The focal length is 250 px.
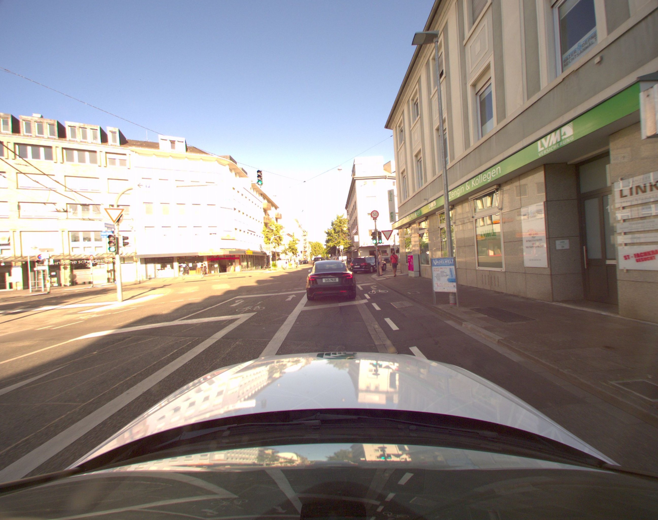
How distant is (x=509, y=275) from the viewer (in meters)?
7.19

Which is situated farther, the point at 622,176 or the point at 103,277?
the point at 103,277

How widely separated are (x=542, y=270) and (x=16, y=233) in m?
44.4

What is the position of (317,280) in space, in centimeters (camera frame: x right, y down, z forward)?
(-52, 74, 825)

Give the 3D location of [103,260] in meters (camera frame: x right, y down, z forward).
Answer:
(-27.34, 0.19, 29.28)

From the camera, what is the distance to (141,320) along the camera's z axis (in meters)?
7.06

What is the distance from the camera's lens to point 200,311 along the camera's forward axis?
26.2 ft

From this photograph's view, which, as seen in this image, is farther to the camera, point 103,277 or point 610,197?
point 103,277

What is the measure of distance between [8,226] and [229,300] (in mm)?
34867

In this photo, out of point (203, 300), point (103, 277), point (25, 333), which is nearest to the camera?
point (25, 333)

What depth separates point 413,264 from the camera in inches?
573

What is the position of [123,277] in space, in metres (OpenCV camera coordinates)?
(-25.95, 2.29, 30.35)

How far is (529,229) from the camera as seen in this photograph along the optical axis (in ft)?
20.8

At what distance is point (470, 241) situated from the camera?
357 inches

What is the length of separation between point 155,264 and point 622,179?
1536 inches

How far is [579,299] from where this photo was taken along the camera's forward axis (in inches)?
224

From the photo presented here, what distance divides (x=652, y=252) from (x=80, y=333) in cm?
1171

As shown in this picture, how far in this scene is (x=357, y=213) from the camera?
4681 centimetres

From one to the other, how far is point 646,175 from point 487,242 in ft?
15.0

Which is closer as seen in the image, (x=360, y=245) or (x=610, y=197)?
(x=610, y=197)

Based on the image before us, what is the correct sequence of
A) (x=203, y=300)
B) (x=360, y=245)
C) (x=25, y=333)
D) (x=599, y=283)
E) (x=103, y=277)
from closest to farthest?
1. (x=599, y=283)
2. (x=25, y=333)
3. (x=203, y=300)
4. (x=103, y=277)
5. (x=360, y=245)

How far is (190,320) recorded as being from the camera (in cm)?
665

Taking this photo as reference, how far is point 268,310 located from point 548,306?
7.16 meters
